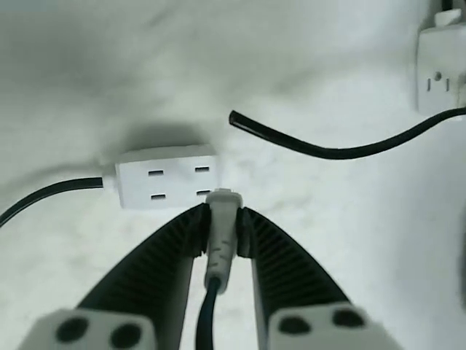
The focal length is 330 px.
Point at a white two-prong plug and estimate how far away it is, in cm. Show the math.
Position in the image: (222, 211)
Endpoints: (208, 241), (236, 241)
Span in pixels = 236 − 208 = 28 px
Real span ≈ 1.1 cm
Distance from the camera = focal length × real span / span in pixels = 330 × 1.1 / 28 = 13.0 cm
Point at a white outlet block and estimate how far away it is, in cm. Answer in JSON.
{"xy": [164, 183], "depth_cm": 15.7}
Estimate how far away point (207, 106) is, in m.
0.170
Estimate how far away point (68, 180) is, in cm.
16.3
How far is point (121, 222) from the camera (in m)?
0.175
